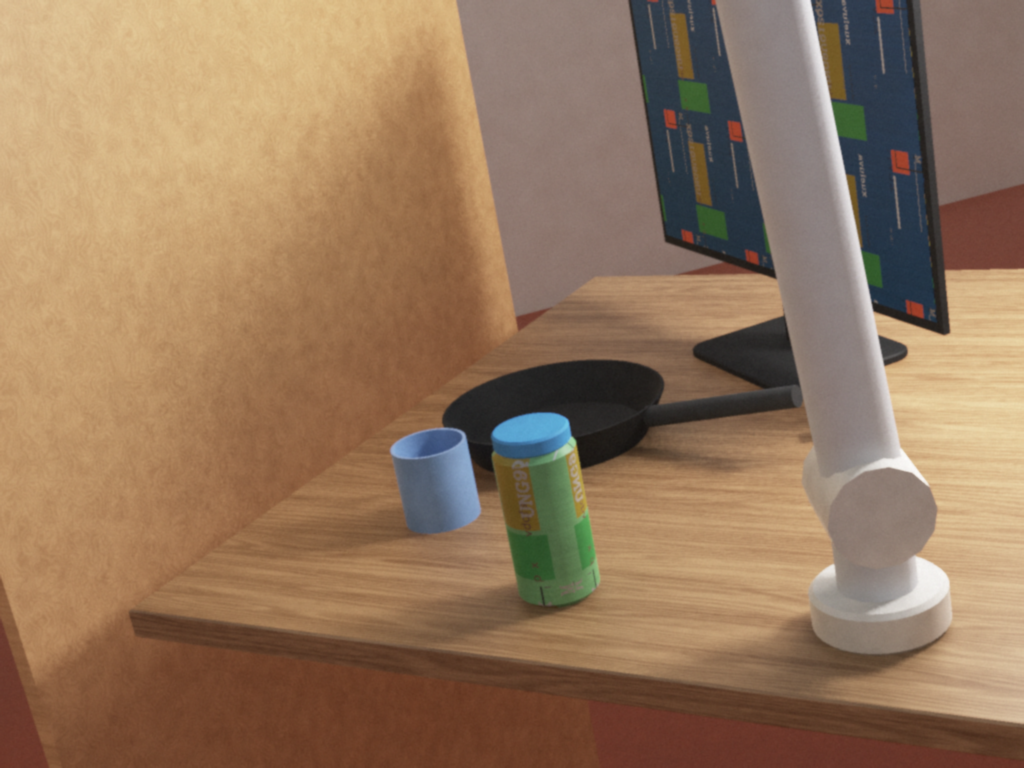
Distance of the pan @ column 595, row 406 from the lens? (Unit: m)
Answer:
1.75 m
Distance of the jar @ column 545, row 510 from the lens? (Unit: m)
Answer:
1.29 m
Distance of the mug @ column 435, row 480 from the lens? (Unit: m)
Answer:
1.50 m
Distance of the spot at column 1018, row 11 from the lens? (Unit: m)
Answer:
5.52 m
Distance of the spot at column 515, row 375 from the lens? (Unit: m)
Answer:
1.78 m
